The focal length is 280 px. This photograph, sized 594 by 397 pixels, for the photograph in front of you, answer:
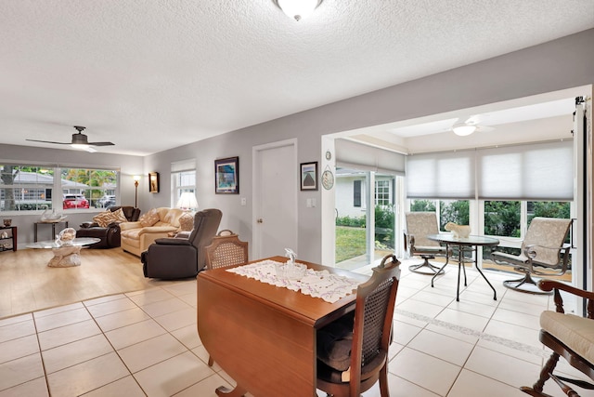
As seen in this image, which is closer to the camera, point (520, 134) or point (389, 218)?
point (520, 134)

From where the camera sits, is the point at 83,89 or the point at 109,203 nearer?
the point at 83,89

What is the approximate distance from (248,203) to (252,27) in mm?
2996

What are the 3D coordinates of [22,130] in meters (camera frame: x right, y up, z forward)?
(-4.77, 1.18, 4.80)

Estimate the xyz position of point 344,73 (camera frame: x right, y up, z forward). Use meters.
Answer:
(0.45, 1.17, 2.59)

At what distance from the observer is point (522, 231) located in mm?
4422

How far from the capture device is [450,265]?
5.02 metres

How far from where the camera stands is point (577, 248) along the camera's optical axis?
7.79 ft

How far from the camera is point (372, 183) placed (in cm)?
473

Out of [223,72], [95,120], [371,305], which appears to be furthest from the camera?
[95,120]

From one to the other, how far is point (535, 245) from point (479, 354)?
7.26ft

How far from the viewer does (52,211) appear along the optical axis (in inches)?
262

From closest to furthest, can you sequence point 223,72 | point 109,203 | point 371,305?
point 371,305, point 223,72, point 109,203

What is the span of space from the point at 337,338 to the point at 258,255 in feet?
10.3

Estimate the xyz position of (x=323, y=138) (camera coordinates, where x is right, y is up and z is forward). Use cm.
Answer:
(34, 76, 350)

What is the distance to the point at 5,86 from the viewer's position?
2869mm

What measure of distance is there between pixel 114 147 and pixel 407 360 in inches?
285

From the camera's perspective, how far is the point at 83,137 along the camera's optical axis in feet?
15.1

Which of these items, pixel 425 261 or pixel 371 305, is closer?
pixel 371 305

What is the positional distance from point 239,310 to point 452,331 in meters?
2.12

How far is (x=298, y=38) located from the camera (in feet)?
6.59

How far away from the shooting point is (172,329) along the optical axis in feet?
8.41

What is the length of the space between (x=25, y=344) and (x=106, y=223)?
4.81m
